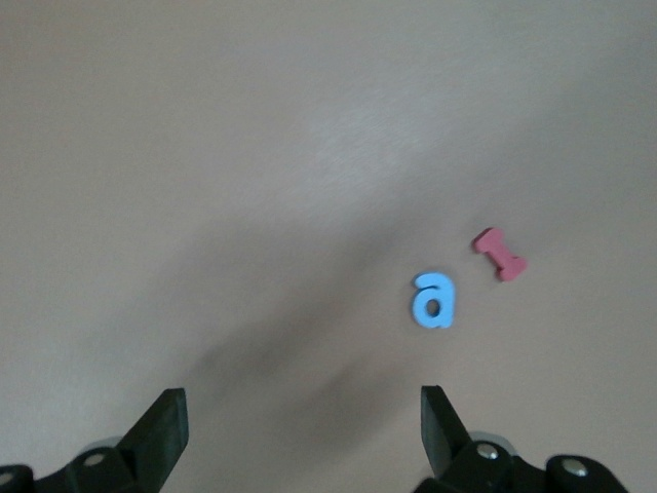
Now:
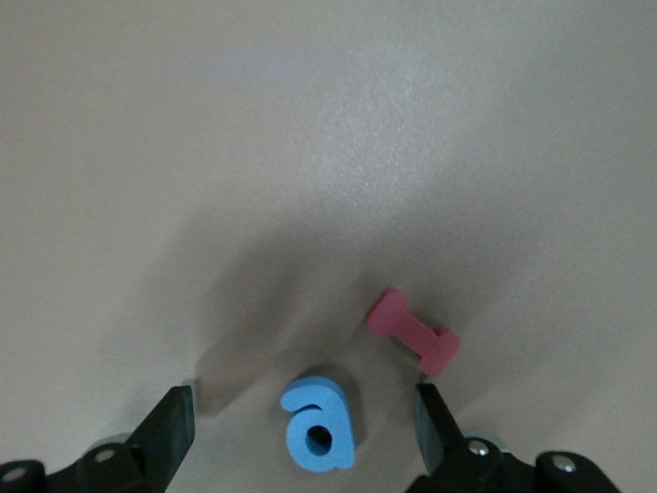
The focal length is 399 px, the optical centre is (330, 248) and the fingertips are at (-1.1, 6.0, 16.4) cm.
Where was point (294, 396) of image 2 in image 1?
[424, 278]
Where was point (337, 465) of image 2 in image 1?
[441, 324]
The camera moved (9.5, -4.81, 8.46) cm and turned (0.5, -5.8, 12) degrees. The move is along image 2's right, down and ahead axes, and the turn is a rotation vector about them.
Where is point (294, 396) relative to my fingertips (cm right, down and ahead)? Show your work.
Same point in image 1: (424, 278)
Lens distortion: small
Corrected for the turn = (424, 278) rotated by (-0.5, 5.8, -12) degrees = (472, 257)
Disparity in x = 472 - 294 = 178 px
Pixels from centre = 472 - 330 = 142 px
Depth = (focal length · move right - pixels from centre · move ahead) / disparity = (399 · 9.5 - 142 · 8.46) / 178 = (3790.5 - 1201.32) / 178 = 2589.18 / 178 = 14.5 cm
Right of the camera = (x - centre x) · depth / focal length = (294 - 330) · 14.5 / 399 = -1.3 cm
Down from the camera = (y - centre y) · depth / focal length = (396 - 248) · 14.5 / 399 = 5.4 cm
From the fingertips = (right, down, depth) - fingertips = (-1.3, 5.4, 14.5) - (-1.1, 6.0, 16.4) = (-0.2, -0.6, -1.9) cm
Between the fingers? yes
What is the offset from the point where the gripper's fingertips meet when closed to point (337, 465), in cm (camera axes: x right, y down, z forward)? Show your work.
Same point in image 1: (441, 324)
Lens distortion: small
Corrected for the turn = (441, 324) rotated by (-0.5, 5.8, -12) degrees = (500, 300)
Disparity in y = 300 - 465 = -165 px
Pixels from centre = 300 - 248 = 52 px
Depth = (focal length · move down - pixels from centre · move ahead) / disparity = (399 · (-4.81) - 52 · 8.46) / (-165) = (-1919.19 - 439.92) / (-165) = -2359.11 / (-165) = 14.3 cm
Right of the camera = (x - centre x) · depth / focal length = (337 - 330) · 14.3 / 399 = 0.3 cm
Down from the camera = (y - centre y) · depth / focal length = (465 - 248) · 14.3 / 399 = 7.8 cm
From the fingertips = (right, down, depth) - fingertips = (0.3, 7.8, 14.3) - (-1.1, 6.0, 16.4) = (1.4, 1.8, -2.1) cm
Between the fingers? maybe
